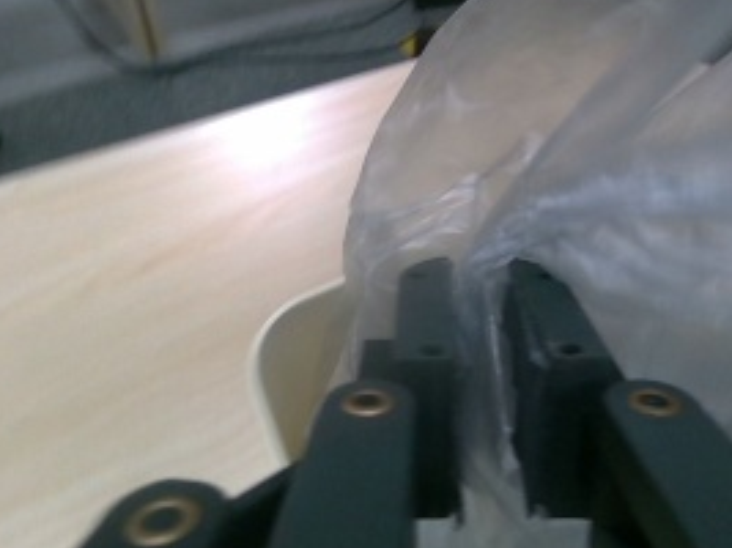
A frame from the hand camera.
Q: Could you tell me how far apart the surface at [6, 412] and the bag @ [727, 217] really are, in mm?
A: 331
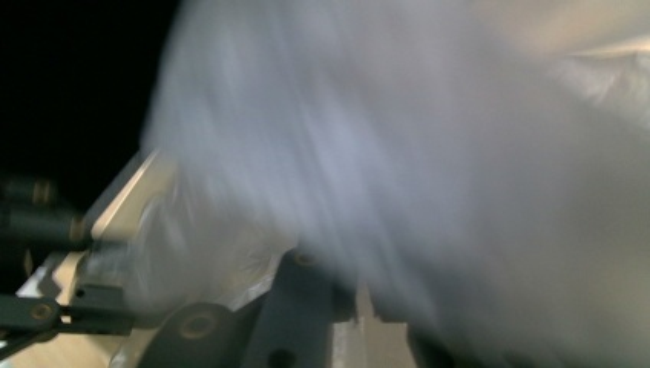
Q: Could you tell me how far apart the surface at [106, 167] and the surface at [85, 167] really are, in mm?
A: 91
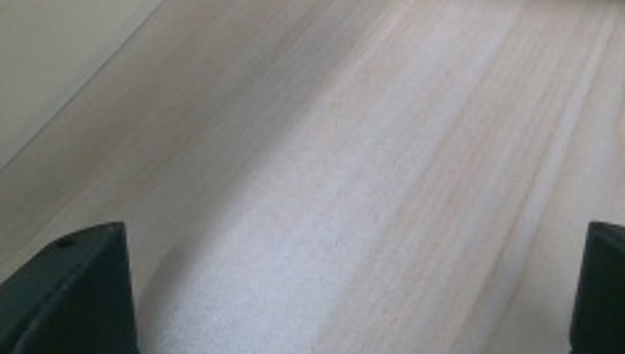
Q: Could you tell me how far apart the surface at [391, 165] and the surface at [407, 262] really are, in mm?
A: 23
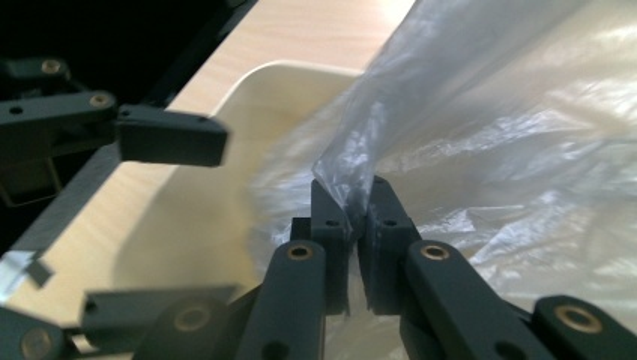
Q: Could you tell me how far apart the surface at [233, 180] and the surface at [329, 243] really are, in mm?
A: 155
